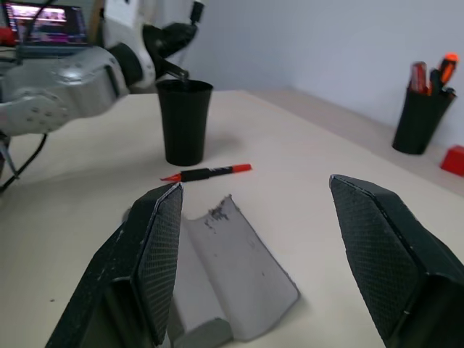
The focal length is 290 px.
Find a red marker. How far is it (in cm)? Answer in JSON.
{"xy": [209, 173], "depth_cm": 41.3}
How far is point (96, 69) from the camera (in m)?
0.291
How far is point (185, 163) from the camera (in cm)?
43.5
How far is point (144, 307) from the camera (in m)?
0.062
